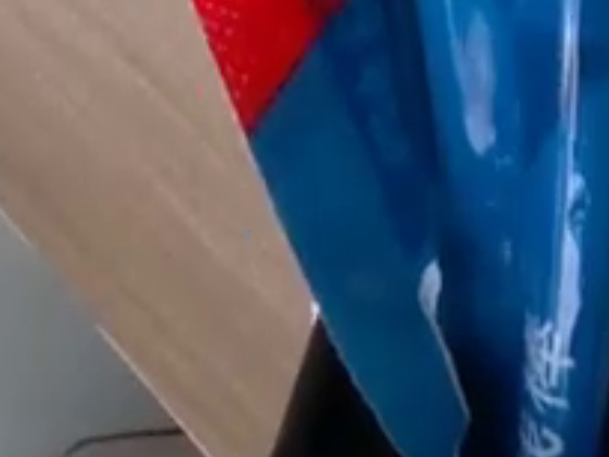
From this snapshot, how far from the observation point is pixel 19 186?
0.441 meters

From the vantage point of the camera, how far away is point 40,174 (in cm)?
44.0

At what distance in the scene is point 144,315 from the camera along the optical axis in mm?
401

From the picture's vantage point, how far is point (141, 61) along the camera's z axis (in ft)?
1.480

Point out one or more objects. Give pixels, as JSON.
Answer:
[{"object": "pouch", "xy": [455, 94]}]

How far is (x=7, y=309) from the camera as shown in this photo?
1272mm

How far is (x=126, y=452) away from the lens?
958mm
